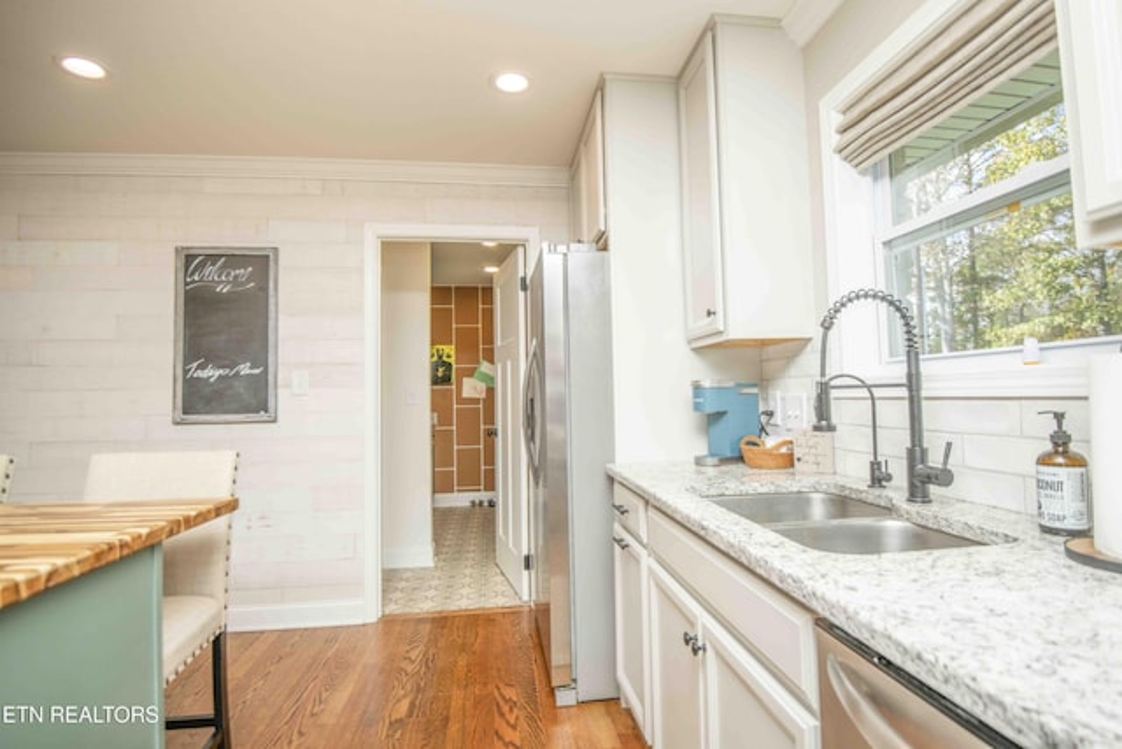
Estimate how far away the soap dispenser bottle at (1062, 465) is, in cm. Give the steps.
Opposite edges: (1060, 411), (1064, 536)
Physical span ~ 22.2 cm
Span in pixels = sqrt((1064 - 1060)**2 + (536 - 411)**2) = 125 px
Focal length ~ 540 px
Depth = focal length * physical span / span in pixels = 540 * 22.2 / 125 = 95.9 cm
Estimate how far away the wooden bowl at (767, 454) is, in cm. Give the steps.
Opposite edges: (740, 451), (794, 454)
Physical span ~ 18.7 cm
Span in pixels = sqrt((794 - 740)**2 + (454 - 451)**2) = 54 px
Depth = focal length * physical span / span in pixels = 540 * 18.7 / 54 = 187.0 cm
